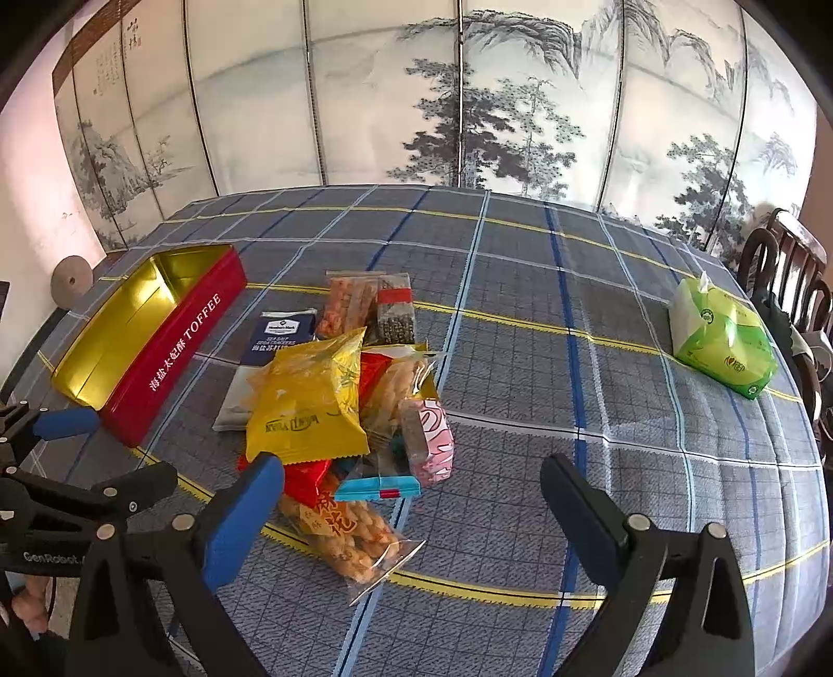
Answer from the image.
width of the pink packet at (429, 440) (inches) = 0.9
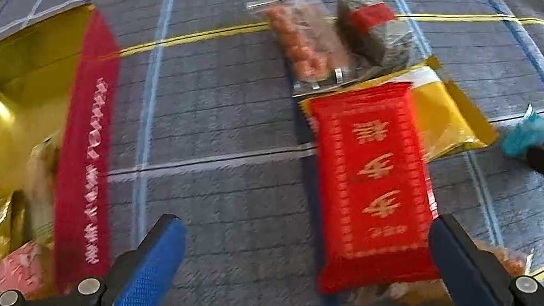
width of the red packet at (377, 198) (inches) = 2.1
